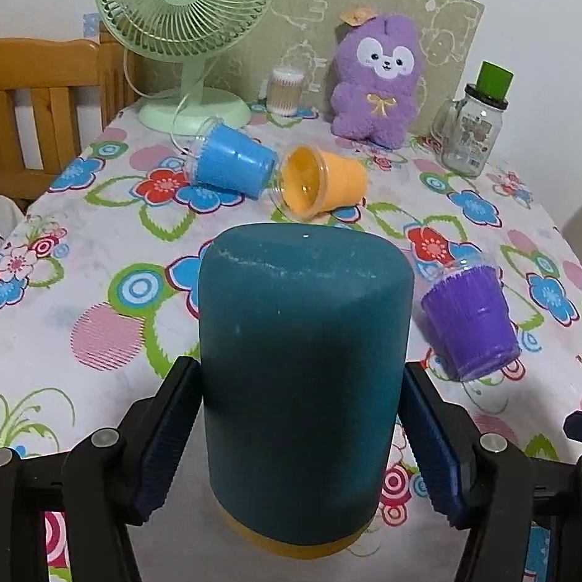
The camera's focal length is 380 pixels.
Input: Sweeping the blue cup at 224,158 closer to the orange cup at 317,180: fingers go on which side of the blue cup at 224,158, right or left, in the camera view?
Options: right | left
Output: left
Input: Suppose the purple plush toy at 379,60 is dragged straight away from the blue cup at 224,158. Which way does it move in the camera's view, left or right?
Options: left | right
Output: right
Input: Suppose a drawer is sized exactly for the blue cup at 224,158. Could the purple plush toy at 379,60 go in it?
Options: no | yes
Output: no
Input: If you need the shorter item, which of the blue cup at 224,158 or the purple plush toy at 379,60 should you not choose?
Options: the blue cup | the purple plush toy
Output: the purple plush toy
